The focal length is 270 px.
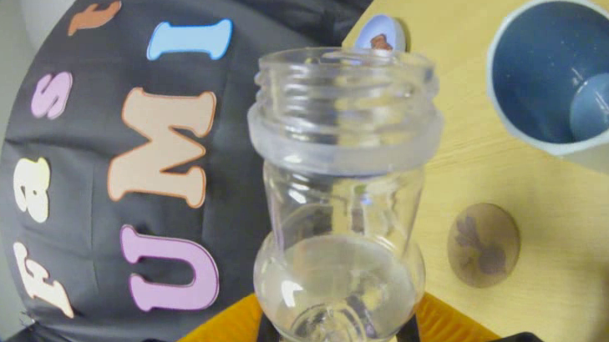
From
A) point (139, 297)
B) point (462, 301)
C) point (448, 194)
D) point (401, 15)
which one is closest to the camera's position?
point (462, 301)

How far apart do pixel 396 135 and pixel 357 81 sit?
0.017 metres

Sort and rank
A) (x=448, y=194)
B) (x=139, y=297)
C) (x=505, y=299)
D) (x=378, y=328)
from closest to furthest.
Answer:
(x=378, y=328), (x=505, y=299), (x=448, y=194), (x=139, y=297)

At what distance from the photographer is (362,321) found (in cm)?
8.3

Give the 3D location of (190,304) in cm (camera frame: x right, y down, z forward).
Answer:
(-34.2, 42.9, 65.2)

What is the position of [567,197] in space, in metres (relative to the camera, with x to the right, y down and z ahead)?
(0.188, 0.020, 0.128)

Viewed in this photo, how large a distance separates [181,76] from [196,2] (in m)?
0.353

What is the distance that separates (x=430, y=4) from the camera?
32.9 cm

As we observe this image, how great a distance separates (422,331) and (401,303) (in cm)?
1.9

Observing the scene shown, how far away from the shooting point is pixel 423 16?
0.352 meters

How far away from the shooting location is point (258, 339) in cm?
8.7

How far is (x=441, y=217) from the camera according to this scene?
287 millimetres

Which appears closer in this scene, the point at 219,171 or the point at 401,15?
the point at 401,15

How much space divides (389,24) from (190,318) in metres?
0.968

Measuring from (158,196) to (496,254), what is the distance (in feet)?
2.437

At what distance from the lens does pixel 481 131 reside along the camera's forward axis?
0.232 metres

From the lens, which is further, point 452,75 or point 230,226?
point 230,226

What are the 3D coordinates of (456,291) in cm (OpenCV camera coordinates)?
(15.7, 14.7, 22.9)

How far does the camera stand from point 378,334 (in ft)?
0.274

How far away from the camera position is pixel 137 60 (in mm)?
688

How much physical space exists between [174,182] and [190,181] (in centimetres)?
4.6

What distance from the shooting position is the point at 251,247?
0.698 meters
